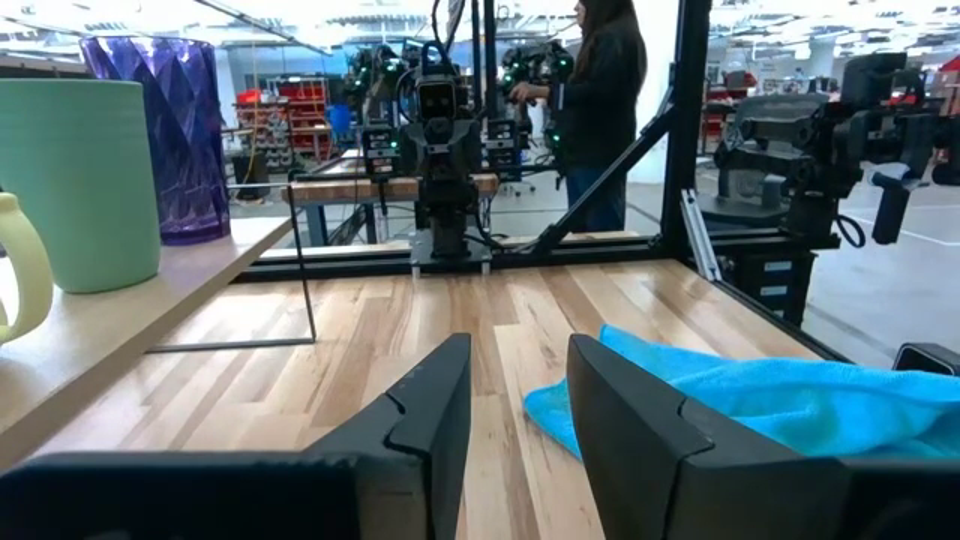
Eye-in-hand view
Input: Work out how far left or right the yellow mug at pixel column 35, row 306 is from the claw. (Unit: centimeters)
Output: Left: 18.8 cm.
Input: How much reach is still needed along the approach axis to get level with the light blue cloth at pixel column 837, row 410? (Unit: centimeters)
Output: 20.4 cm.
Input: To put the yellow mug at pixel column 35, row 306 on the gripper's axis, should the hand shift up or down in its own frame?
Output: Down.
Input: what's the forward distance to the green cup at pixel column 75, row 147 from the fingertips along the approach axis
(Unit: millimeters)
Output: 184 mm.
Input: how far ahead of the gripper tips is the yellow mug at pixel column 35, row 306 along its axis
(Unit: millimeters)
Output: 78 mm.
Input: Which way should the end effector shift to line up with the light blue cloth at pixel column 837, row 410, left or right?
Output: Right.
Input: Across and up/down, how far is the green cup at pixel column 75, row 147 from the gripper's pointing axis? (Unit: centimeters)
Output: Left: 24.3 cm, up: 3.0 cm.
